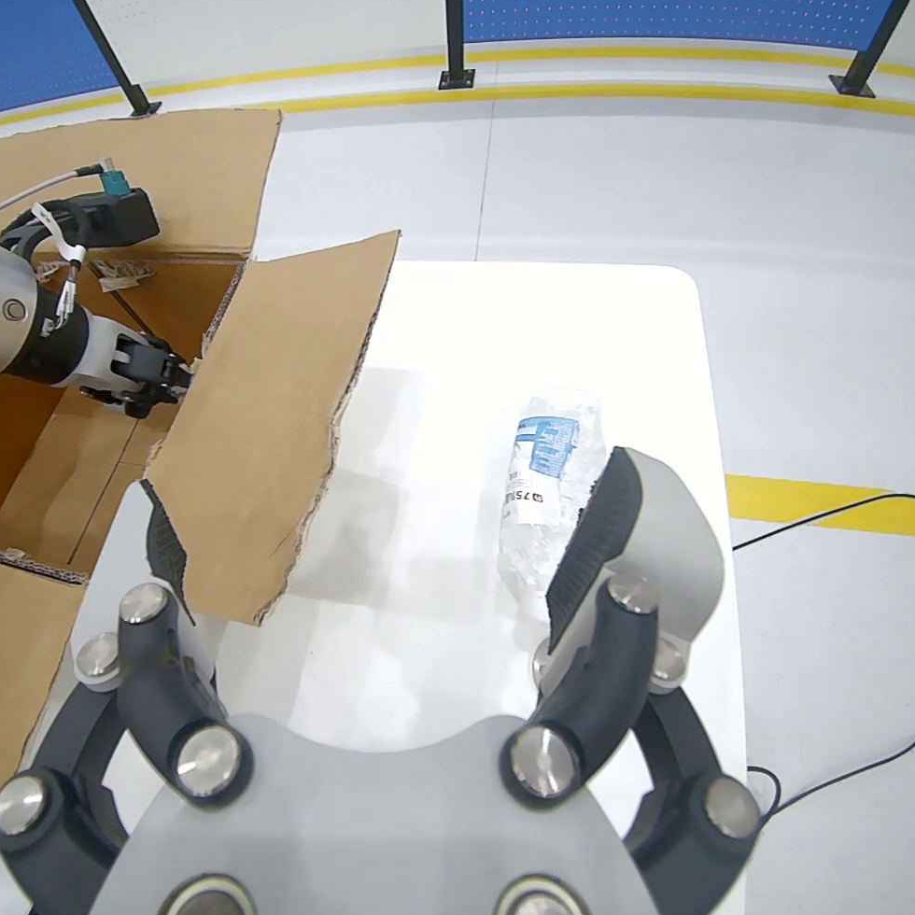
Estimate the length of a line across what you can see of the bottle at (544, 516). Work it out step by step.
True size ≈ 17.8 cm
Edges: (522, 611), (574, 388)
Size in pixels = √((574 − 522)² + (611 − 388)²) = 229 px
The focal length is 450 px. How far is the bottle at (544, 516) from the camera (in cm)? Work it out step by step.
Depth = focal length × true size ÷ size in pixels = 450 × 17.8 ÷ 229 = 35.0 cm
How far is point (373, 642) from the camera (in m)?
0.347
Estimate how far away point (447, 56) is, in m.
1.770
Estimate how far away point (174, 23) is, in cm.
177.4
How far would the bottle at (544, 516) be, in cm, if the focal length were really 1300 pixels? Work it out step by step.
Depth = focal length × true size ÷ size in pixels = 1300 × 17.8 ÷ 229 = 101.0 cm
